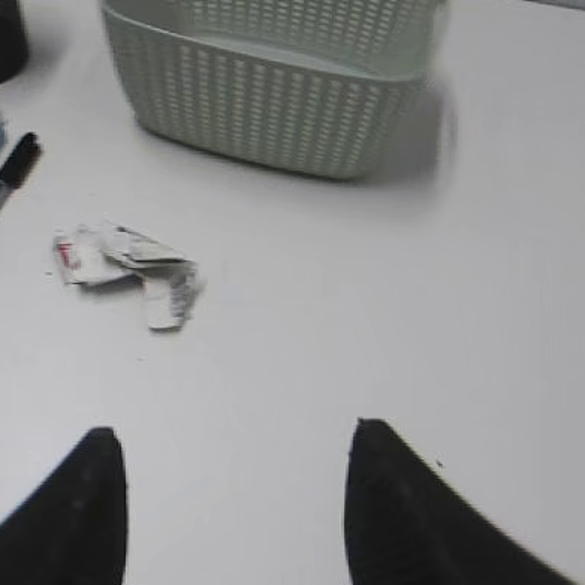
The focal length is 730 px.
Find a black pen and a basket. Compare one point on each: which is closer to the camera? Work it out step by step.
Black pen: at (20, 162), depth ≈ 46.8 cm
Basket: at (285, 83), depth ≈ 42.0 cm
Comparison: 42.0 < 46.8
Closer to the camera: basket
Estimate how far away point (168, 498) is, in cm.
35.7
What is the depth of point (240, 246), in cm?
45.1
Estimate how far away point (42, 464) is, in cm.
36.2
